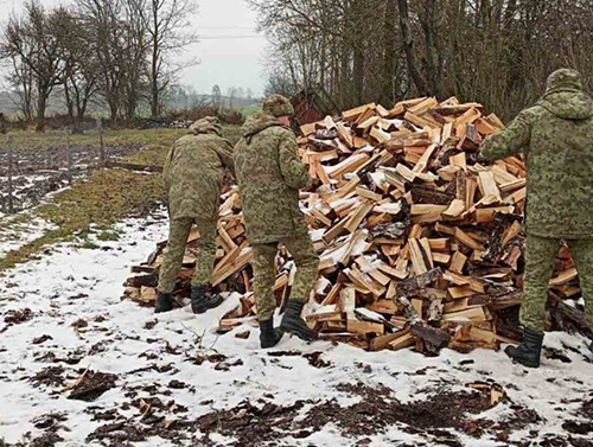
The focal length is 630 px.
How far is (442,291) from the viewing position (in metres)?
5.51

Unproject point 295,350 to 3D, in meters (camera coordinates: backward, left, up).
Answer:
(-5.16, 0.01, -1.04)

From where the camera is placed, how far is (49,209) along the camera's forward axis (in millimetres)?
11664

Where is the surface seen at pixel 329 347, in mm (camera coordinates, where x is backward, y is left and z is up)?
(-5188, -261, -1019)

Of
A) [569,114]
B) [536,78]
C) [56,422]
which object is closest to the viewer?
[56,422]

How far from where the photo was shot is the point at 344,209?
21.4 ft

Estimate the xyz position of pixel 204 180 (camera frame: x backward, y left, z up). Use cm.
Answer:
(-620, 91, 42)

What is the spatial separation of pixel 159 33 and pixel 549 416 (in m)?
46.9

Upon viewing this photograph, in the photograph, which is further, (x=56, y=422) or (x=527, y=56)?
(x=527, y=56)

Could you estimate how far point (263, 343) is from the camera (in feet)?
17.2

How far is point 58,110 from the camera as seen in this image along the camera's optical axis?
52798 millimetres

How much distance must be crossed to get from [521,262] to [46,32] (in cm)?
4387

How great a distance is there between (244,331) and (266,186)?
4.29ft

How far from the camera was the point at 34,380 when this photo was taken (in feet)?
15.2

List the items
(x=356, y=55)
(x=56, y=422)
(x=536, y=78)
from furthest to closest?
(x=356, y=55) > (x=536, y=78) > (x=56, y=422)

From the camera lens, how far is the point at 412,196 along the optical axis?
20.4 feet

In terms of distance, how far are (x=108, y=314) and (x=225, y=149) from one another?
203 cm

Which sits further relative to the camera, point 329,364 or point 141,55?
point 141,55

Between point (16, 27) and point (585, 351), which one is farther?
point (16, 27)

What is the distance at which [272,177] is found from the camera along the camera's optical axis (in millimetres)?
5202

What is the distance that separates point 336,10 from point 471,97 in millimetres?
5918

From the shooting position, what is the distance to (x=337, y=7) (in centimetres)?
1626

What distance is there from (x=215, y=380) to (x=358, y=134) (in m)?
4.31
